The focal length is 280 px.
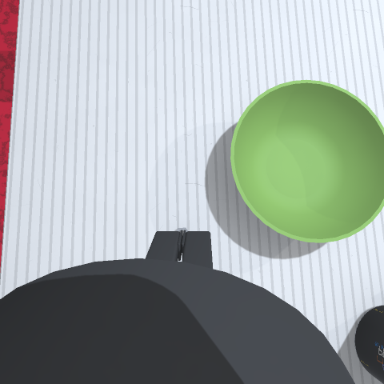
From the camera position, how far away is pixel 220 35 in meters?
0.294

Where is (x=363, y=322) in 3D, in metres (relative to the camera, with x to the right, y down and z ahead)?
(0.155, 0.117, 0.243)

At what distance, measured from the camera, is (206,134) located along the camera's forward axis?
27.7 cm

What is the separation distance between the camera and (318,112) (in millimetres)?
262

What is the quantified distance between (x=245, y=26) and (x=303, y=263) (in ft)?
0.835

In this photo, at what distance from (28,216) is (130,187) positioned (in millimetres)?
95

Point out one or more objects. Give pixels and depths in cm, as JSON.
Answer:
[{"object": "bowl", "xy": [312, 161], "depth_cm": 27.1}]

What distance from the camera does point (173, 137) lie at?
27.6 centimetres

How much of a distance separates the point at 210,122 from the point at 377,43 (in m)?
0.210

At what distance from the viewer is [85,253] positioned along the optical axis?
25.7cm

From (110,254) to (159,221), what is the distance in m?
0.054

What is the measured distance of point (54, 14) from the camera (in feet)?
0.959

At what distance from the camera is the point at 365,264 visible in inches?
10.26

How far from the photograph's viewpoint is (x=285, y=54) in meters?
0.292

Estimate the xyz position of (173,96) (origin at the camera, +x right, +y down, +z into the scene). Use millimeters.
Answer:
(-19, -96, 282)
